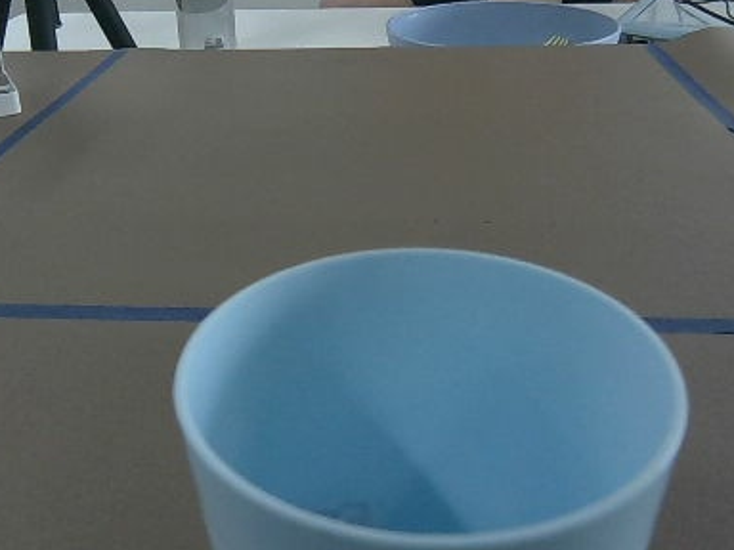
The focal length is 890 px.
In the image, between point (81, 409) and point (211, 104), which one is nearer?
point (81, 409)

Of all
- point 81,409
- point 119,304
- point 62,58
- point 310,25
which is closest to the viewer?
point 81,409

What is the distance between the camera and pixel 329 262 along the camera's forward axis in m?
0.159

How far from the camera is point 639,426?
0.150m

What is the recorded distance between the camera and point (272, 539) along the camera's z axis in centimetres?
11.6

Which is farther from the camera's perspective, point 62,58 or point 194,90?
point 62,58

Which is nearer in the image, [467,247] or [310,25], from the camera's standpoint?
[467,247]

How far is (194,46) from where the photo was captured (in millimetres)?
1018

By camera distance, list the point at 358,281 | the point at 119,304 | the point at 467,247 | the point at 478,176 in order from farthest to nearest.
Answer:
1. the point at 478,176
2. the point at 467,247
3. the point at 119,304
4. the point at 358,281

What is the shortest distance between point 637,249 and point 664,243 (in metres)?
0.012

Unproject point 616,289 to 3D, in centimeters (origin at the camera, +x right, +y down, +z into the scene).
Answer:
(9.3, 0.5, 33.8)

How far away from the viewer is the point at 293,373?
160 millimetres

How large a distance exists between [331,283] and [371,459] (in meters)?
0.037

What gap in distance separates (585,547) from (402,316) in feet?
0.198

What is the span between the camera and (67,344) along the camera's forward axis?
30.6cm

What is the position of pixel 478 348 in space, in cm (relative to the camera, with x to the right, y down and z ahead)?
(2.1, 1.4, 16.8)

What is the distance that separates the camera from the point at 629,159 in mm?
458

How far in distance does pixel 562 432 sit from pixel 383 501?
3.8 centimetres

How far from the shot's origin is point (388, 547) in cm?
10.8

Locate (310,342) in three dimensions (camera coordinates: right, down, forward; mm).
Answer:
(-10, 12, 162)

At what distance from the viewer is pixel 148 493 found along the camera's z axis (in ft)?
0.791

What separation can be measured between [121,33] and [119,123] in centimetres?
40.2
